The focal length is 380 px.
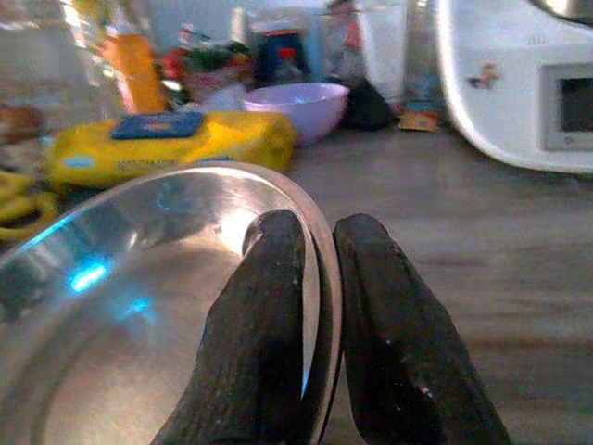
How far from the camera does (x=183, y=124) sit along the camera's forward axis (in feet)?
1.252

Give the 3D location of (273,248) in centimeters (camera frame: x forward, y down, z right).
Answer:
(7.7, 0.6, -0.5)

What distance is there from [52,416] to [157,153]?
0.256m

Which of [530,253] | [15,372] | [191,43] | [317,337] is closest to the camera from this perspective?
[317,337]

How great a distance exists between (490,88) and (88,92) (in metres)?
0.611

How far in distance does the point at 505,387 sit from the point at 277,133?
0.891 ft

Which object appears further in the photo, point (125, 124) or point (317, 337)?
point (125, 124)

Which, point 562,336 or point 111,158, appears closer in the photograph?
point 562,336

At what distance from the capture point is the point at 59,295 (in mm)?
168

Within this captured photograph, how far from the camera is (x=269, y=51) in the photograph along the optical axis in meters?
0.556

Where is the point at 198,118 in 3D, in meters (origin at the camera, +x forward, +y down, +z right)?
(0.394, -0.106, -0.103)

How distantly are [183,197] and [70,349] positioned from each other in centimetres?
7.8

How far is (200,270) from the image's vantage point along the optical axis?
166mm

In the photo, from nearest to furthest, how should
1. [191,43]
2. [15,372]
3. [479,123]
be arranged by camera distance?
[15,372]
[479,123]
[191,43]

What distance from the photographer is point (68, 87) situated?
2.138 feet

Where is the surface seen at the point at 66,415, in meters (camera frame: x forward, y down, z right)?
(0.132, 0.069, -0.081)

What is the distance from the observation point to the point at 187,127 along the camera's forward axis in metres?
0.376

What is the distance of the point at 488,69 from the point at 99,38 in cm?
55.2

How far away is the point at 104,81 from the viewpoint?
23.94 inches

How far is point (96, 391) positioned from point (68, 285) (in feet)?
0.185

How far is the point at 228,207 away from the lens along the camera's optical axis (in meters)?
0.164

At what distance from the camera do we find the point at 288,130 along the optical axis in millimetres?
386
